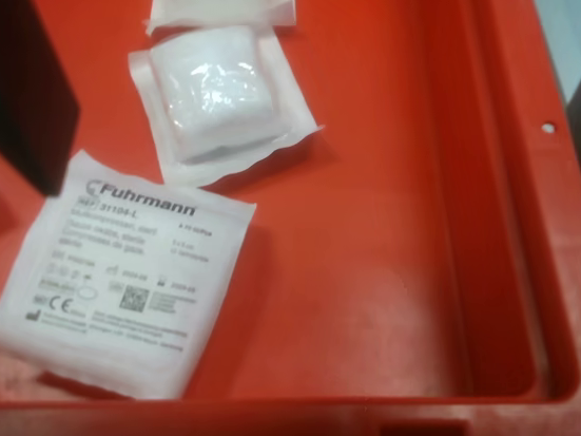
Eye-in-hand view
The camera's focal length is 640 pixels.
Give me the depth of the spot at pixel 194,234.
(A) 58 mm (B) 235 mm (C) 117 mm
B

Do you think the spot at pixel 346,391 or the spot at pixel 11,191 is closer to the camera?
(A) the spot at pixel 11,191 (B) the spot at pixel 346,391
B

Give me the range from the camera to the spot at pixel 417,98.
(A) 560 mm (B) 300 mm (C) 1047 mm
B

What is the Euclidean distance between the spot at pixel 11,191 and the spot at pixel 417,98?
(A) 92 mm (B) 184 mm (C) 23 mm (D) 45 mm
B

